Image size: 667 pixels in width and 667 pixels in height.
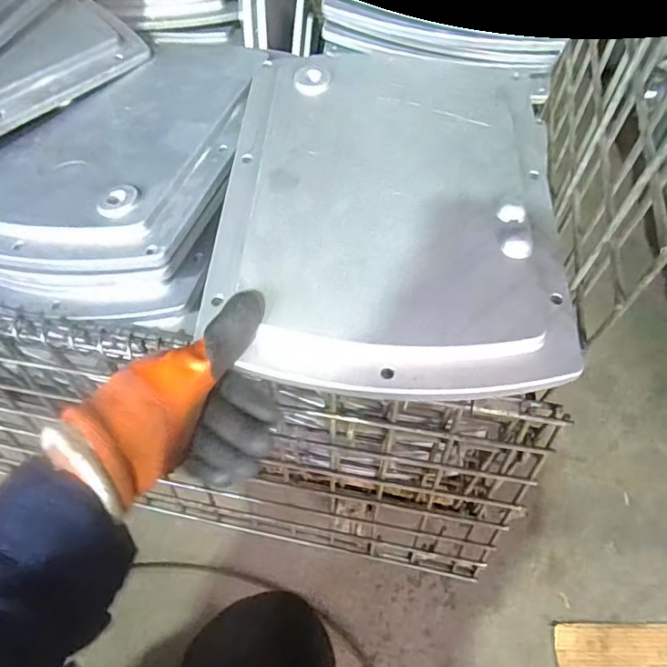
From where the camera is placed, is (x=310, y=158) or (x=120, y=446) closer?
(x=120, y=446)

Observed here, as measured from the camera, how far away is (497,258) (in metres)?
0.397

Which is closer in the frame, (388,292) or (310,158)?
(388,292)

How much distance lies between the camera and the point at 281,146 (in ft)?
1.506

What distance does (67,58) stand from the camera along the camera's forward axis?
0.569 metres

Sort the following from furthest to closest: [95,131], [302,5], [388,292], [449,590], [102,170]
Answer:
[449,590] → [302,5] → [95,131] → [102,170] → [388,292]

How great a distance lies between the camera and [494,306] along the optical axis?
378 millimetres

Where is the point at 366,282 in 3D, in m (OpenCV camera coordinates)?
(0.024, -0.037, 0.382)

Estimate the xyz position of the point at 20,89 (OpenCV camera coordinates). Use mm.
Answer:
(-314, -245, 535)

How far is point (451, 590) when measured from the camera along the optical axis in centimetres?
84.4

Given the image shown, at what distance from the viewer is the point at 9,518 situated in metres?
0.278

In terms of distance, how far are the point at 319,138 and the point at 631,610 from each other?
2.757ft

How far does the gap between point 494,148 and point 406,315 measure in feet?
0.651

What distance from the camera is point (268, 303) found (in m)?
0.377

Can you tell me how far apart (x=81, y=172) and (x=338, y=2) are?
0.341m

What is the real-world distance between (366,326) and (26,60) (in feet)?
1.534

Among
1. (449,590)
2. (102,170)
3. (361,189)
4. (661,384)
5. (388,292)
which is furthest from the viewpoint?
(661,384)

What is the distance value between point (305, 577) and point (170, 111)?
0.710 metres

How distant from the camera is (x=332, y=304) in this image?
0.375 meters

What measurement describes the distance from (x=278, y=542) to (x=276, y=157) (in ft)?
2.173

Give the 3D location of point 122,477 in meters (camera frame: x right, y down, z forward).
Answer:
(-0.123, 0.084, 0.310)

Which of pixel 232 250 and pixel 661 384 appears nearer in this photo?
pixel 232 250

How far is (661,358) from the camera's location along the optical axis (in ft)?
3.496
